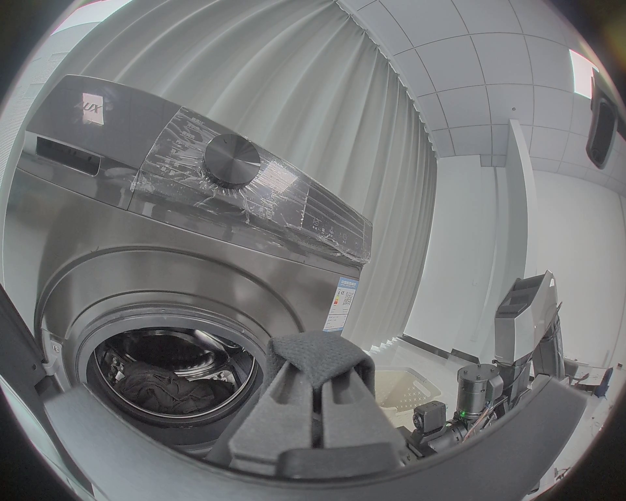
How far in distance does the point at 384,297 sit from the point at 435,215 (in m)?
1.66

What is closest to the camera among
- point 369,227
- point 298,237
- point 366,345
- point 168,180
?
point 168,180

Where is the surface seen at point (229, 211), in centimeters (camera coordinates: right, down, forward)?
(-8.5, -4.0, 16.2)

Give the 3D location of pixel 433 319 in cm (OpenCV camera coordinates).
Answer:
(161.4, 91.9, 185.7)

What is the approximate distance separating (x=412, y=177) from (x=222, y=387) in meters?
1.97

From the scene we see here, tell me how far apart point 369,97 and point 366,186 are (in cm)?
72.2

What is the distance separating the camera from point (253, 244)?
189 millimetres

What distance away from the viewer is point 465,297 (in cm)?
165.4

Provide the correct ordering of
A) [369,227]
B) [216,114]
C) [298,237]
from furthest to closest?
[216,114] > [369,227] > [298,237]

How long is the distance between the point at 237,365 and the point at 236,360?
0.086 feet

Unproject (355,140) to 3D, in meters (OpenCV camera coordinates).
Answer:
(0.260, -0.668, 0.902)

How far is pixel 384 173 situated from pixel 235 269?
4.001ft

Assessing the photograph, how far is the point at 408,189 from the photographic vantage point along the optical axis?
139.5 cm

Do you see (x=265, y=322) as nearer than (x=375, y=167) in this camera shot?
Yes

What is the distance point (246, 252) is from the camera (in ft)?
0.61

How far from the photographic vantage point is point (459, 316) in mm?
1645

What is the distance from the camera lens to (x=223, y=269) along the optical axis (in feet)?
0.58

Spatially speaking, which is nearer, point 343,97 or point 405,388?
point 405,388

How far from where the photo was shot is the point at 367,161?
3.145 feet

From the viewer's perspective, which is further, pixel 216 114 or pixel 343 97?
pixel 343 97

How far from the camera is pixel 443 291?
1862 millimetres

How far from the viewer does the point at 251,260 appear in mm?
191

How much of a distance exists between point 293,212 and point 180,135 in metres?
0.15
